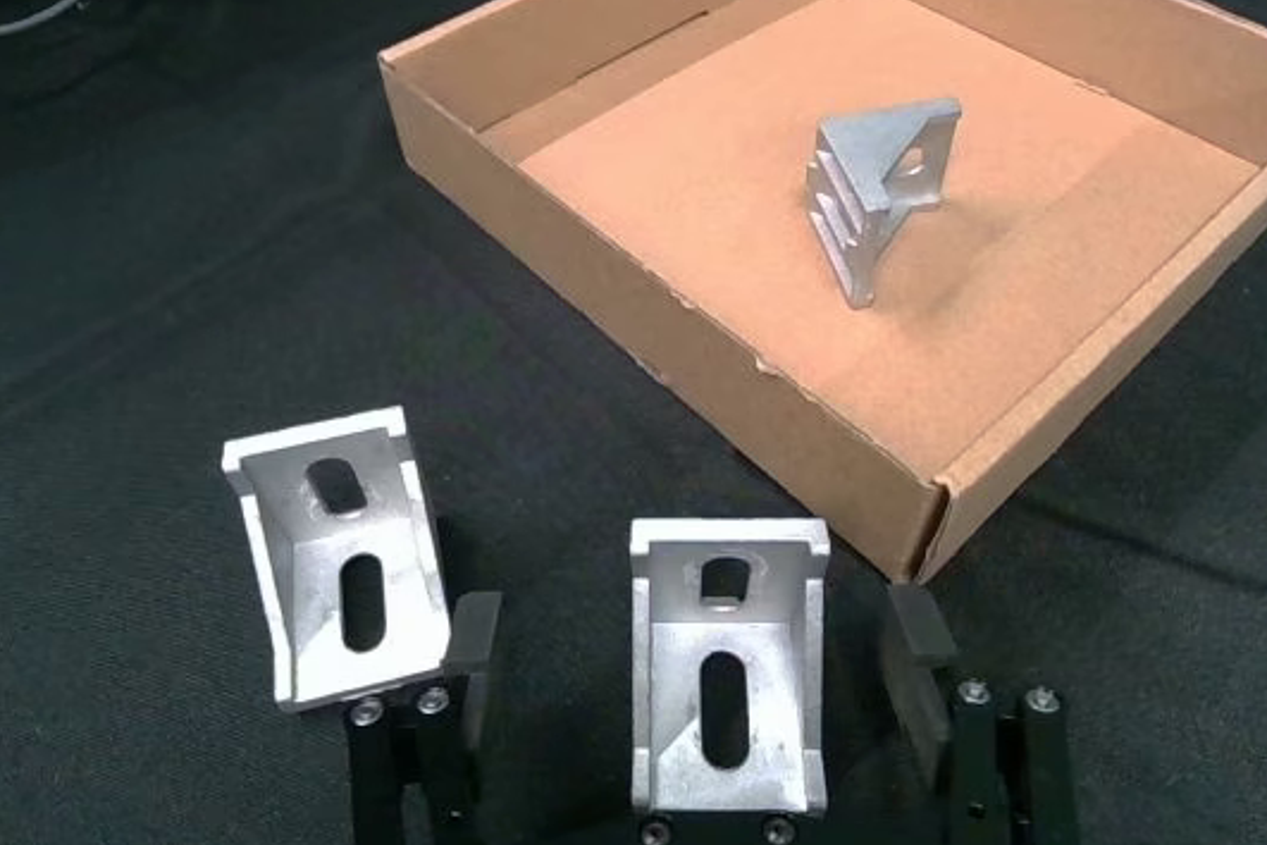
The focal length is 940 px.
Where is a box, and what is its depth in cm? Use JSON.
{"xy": [616, 115], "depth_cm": 31.7}
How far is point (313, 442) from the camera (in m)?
0.182
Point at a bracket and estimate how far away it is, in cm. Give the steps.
Position in the image: (876, 168)
Endpoints: (848, 301), (890, 110)
Apparent size = √((890 - 848)² + (301 - 110)²) = 196 px
Real size ≈ 5.3 cm
Distance = focal length × real size / apparent size = 940 × 5.3 / 196 = 25.4 cm
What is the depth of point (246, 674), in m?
0.193
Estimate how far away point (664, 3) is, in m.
0.340
